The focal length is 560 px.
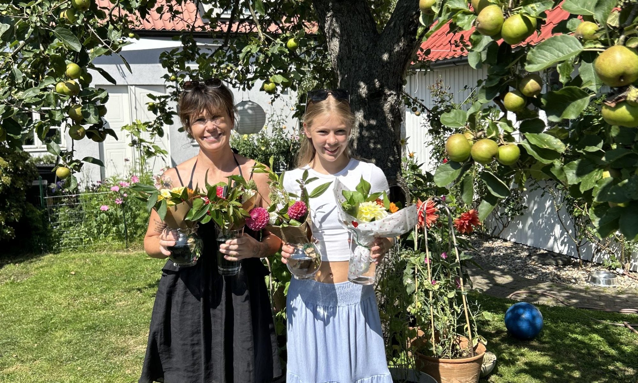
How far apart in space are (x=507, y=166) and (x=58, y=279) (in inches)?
243

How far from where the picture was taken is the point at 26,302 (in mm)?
5688

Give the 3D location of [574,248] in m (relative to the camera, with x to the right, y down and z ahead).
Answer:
(3.05, 0.68, 6.69)

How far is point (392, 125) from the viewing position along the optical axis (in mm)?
3438

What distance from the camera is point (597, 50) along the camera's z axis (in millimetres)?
1079

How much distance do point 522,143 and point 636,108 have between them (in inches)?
11.3

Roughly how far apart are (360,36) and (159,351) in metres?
2.10

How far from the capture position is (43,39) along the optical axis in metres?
2.20

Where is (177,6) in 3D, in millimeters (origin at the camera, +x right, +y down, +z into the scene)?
(-2648, -3462, 10516)

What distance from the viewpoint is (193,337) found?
2.24 metres

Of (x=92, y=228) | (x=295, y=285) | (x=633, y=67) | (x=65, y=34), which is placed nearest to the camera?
(x=633, y=67)

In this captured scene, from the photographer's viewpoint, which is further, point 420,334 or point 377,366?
point 420,334

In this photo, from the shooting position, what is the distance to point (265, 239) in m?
2.35

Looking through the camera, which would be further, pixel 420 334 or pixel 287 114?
pixel 287 114

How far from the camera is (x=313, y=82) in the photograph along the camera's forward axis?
720 centimetres

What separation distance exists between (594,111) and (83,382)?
5.17 metres

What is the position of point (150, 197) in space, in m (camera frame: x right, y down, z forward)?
(-0.59, 0.02, 1.96)

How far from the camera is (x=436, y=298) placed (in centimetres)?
343

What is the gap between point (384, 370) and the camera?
2.33 m

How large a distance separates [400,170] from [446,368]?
1.19 meters

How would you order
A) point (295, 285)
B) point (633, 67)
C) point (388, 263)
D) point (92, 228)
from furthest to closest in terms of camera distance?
point (92, 228)
point (388, 263)
point (295, 285)
point (633, 67)

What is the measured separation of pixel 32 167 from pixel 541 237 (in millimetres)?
6836

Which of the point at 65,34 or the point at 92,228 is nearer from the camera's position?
the point at 65,34
